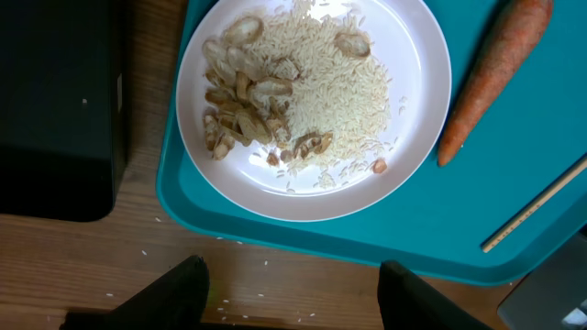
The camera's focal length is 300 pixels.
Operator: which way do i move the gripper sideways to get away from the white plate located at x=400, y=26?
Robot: left
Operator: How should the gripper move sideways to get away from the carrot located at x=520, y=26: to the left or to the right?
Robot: left
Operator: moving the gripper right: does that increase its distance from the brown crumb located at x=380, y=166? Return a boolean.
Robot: false
